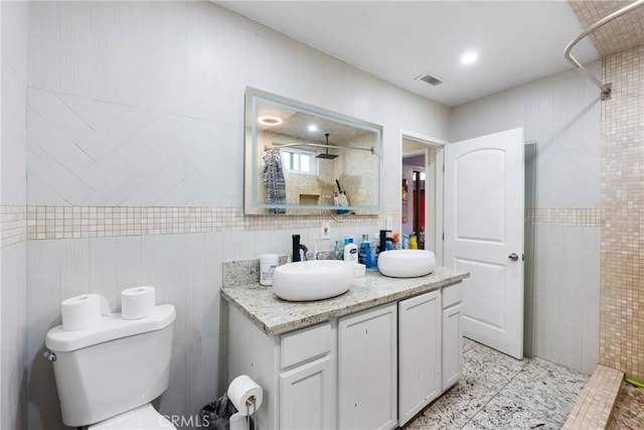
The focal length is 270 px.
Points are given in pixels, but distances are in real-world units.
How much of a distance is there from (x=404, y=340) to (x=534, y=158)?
196 centimetres

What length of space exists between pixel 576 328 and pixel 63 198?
3.29 m

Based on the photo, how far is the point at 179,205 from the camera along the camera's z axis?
4.47 feet

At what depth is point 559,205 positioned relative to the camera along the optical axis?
2.17 metres

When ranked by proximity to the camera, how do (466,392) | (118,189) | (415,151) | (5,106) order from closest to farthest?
(5,106) → (118,189) → (466,392) → (415,151)

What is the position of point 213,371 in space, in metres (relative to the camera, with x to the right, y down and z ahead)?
(-0.58, 0.83, 1.46)

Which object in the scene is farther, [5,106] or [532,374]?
[532,374]

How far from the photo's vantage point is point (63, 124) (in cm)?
110

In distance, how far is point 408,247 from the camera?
7.43 feet

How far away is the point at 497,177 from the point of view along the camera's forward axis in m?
2.37

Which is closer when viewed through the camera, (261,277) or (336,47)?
(261,277)

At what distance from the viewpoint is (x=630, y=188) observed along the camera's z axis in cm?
186

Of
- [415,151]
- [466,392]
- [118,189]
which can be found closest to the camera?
[118,189]

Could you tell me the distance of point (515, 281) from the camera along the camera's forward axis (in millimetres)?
2246

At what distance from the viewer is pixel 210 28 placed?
145 cm

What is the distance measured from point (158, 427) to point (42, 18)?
63.9 inches

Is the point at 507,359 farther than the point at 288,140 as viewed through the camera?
Yes

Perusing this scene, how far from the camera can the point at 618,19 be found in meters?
1.58

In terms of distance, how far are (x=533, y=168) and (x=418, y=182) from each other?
231 centimetres

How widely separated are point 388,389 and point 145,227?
145 cm

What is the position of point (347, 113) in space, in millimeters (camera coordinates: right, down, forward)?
(190, -754, 2033)

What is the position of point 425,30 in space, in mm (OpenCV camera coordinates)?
(631, -1126, 1677)

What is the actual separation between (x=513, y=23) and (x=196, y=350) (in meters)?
2.55
